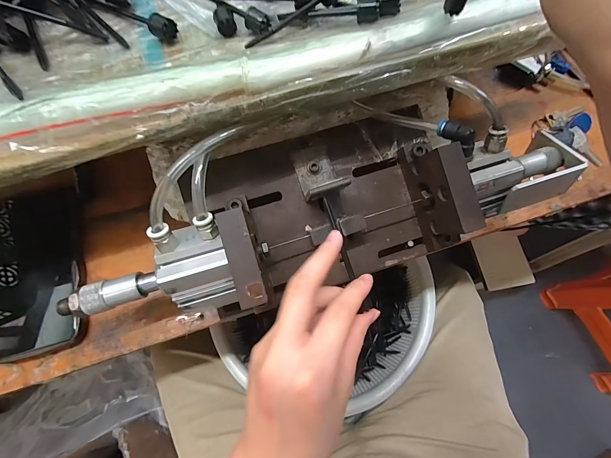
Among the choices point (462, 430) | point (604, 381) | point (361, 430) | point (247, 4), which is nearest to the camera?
point (247, 4)

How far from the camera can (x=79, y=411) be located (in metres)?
0.449

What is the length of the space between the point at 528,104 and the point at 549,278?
0.878m

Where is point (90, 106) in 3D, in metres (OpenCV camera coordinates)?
(-0.135, -0.077, 0.189)

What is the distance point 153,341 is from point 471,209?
1.011 feet

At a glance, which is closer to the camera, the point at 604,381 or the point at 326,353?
the point at 326,353

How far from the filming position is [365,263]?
11.25 inches

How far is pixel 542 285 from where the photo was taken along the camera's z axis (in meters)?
0.988

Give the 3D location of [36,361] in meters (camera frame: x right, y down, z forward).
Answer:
(-0.250, 0.123, 0.287)

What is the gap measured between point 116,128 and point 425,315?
0.462m

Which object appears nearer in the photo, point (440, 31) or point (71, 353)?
point (440, 31)

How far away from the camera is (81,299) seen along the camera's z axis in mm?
229

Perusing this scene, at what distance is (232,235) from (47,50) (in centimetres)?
19.6

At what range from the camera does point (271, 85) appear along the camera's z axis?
0.201m

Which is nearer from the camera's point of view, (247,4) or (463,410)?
(247,4)

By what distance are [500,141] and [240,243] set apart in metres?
0.223

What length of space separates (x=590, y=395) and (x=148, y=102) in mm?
1363

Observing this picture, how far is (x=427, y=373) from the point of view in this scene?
1.368 ft

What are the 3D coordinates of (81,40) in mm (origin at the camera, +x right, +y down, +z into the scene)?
(-169, -143, 226)

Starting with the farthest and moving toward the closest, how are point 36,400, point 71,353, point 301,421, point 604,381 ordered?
point 604,381, point 36,400, point 71,353, point 301,421

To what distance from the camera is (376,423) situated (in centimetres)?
40.0

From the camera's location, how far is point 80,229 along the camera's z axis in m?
0.314

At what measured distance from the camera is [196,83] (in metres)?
0.192
